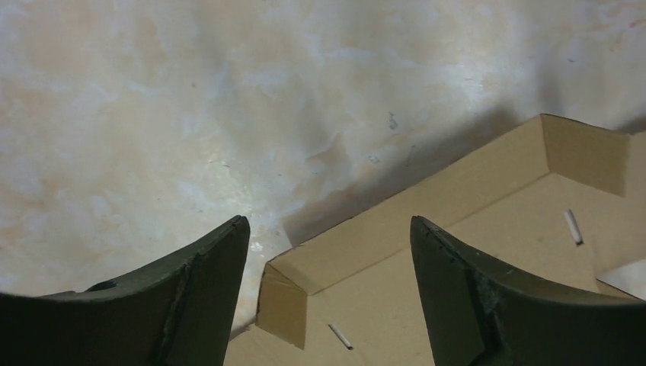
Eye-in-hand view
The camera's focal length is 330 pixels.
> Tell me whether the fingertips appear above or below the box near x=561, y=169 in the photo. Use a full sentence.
The fingertips appear below the box near x=561, y=169 in the photo.
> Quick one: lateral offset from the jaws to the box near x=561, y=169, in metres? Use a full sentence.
Measured sideways from the fingers, the position of the box near x=561, y=169 is 0.134 m to the right.
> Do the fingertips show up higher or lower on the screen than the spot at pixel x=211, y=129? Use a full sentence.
In the image, the fingertips appear lower than the spot at pixel x=211, y=129.
